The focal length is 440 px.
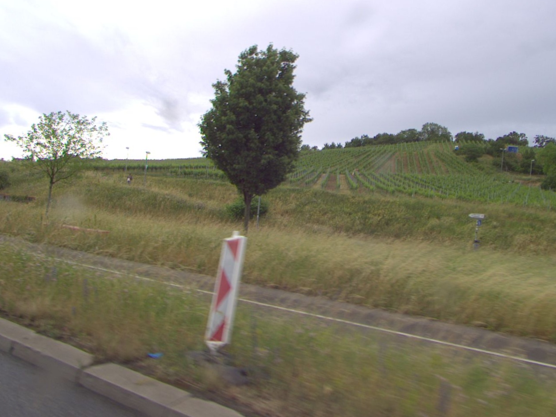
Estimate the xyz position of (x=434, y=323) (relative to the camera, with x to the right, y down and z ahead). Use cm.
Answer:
(314, 221, 851)

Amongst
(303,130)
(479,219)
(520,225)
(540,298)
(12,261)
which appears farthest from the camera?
(520,225)

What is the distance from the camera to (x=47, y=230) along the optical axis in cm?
1597

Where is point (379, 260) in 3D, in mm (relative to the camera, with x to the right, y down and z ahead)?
(2629, 1298, 11184)

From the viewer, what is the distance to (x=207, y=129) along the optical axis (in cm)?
1529

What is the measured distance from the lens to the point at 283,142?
51.6ft

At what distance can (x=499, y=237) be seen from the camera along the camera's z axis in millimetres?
29352

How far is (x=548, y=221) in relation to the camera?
3174 centimetres

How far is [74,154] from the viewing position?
23174mm

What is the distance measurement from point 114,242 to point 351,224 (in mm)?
23247

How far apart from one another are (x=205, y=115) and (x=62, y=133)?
11.8 meters

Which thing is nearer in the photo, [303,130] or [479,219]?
[303,130]

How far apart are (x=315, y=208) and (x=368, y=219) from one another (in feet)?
18.3

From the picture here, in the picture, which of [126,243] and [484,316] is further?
[126,243]

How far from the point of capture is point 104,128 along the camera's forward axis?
78.3 feet

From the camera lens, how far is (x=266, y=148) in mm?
15292

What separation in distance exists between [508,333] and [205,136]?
442 inches

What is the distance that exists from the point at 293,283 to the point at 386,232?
2347cm

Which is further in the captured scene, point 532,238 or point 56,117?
point 532,238

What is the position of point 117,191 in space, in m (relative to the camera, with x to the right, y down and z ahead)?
(-14.72, -1.47, 41.19)

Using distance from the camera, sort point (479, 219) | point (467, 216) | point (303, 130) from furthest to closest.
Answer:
point (467, 216)
point (479, 219)
point (303, 130)

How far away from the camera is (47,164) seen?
70.2 ft

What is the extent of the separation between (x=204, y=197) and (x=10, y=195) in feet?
62.3
